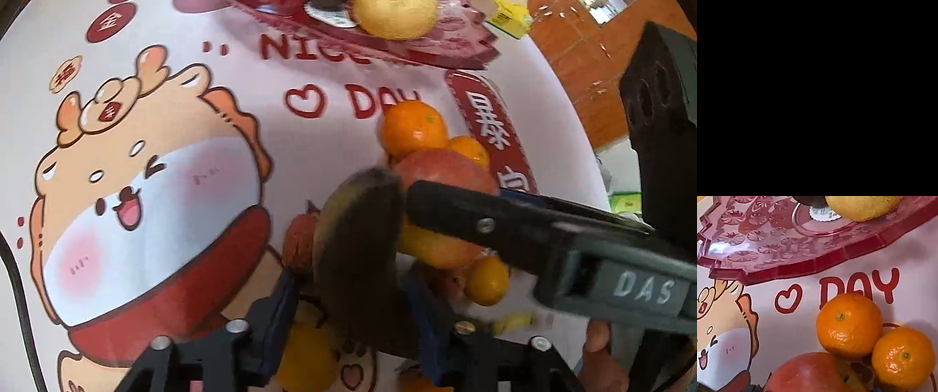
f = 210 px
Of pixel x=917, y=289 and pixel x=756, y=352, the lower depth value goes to pixel x=917, y=289.
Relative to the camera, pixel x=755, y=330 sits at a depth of 0.198 metres.
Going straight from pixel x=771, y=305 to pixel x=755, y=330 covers 0.029 metres.
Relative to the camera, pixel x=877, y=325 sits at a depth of 0.128 metres.
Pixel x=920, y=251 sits 0.165 metres from the camera.
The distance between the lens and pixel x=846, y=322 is 0.127 metres.
